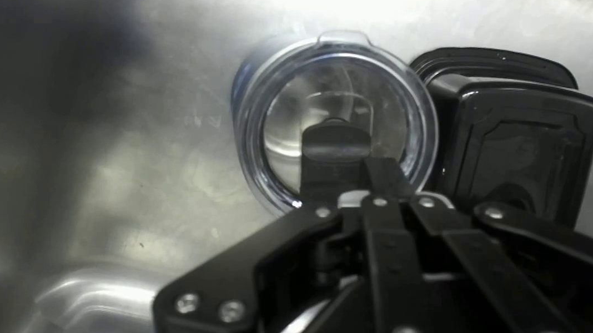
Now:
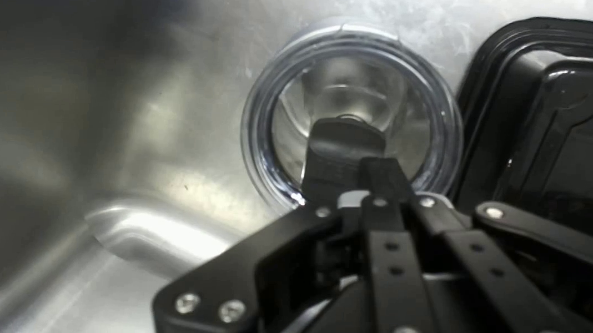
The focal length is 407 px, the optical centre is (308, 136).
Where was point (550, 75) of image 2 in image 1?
[463, 96]
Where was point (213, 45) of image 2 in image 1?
[160, 99]
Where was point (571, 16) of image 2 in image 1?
[466, 45]
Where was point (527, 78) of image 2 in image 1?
[446, 100]
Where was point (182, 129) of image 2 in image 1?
[134, 185]
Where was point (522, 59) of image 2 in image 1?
[438, 84]
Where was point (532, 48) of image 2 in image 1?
[442, 73]
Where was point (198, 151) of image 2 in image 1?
[152, 205]
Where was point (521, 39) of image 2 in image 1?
[432, 67]
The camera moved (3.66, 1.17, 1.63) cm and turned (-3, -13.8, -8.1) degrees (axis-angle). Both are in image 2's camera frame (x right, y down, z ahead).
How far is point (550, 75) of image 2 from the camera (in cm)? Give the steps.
Match in image 1: (463, 96)
Lens distortion: small
Corrected for the turn = (463, 96) rotated by (3, 13.8, 8.1) degrees = (597, 100)
Disparity in x = 597 - 550 = 47 px
Pixels from centre = 597 - 308 = 289 px
Depth = (focal length * move right - pixels from centre * move ahead) / disparity = (407 * 3.66 - 289 * 1.63) / 47 = (1489.62 - 471.07) / 47 = 1018.55 / 47 = 21.7 cm
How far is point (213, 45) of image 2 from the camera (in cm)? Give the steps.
Match in image 1: (160, 99)
Lens distortion: small
Corrected for the turn = (160, 99) rotated by (3, 13.8, 8.1) degrees = (271, 67)
Disparity in x = 271 - 213 = 58 px
Pixels from centre = 271 - 308 = -37 px
Depth = (focal length * move right - pixels from centre * move ahead) / disparity = (407 * 3.66 - (-37) * 1.63) / 58 = (1489.62 - (-60.31)) / 58 = 1549.93 / 58 = 26.7 cm
